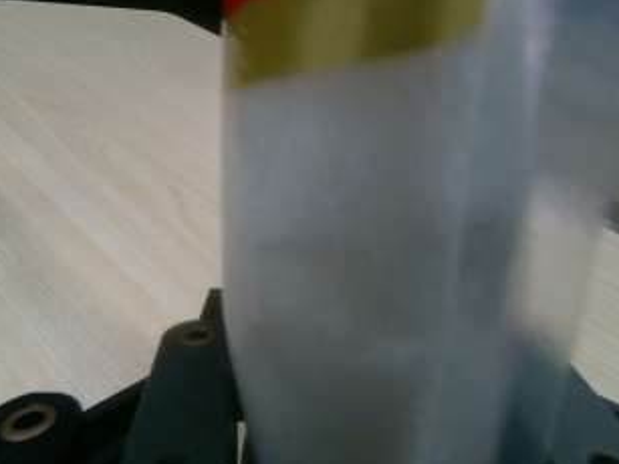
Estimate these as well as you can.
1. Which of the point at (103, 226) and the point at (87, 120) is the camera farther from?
The point at (87, 120).
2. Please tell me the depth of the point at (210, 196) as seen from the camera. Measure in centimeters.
29.1 cm.
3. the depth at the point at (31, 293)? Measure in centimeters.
18.5 cm.
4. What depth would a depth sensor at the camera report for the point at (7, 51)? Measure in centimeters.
38.7 cm.
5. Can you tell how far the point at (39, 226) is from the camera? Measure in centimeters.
22.0 cm.
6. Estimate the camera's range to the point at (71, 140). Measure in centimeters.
29.7 cm.
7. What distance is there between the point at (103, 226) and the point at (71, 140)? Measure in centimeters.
10.3 cm.
